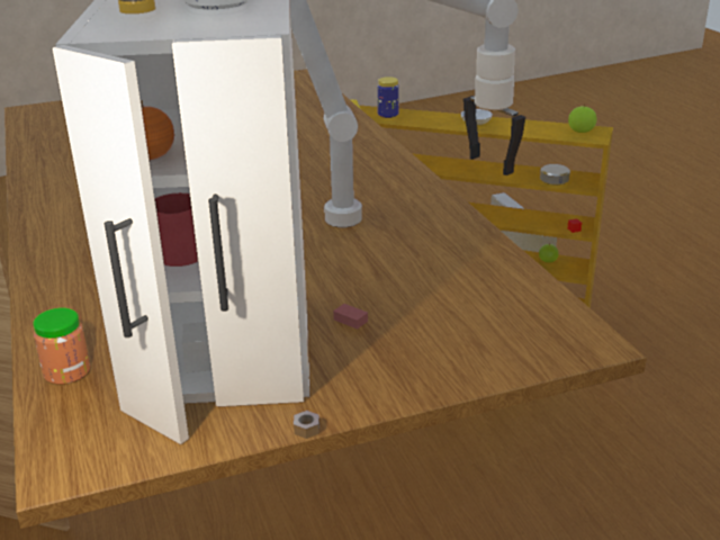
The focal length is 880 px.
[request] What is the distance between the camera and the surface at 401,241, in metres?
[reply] 1.62 m.
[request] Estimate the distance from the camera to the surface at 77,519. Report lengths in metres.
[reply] 2.31 m.
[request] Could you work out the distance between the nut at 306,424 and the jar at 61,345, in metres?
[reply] 0.37 m.
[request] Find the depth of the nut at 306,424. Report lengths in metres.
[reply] 1.14 m.
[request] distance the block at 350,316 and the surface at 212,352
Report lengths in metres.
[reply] 0.28 m.
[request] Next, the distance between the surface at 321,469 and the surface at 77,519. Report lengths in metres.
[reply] 0.66 m.
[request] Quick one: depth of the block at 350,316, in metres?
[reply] 1.37 m.
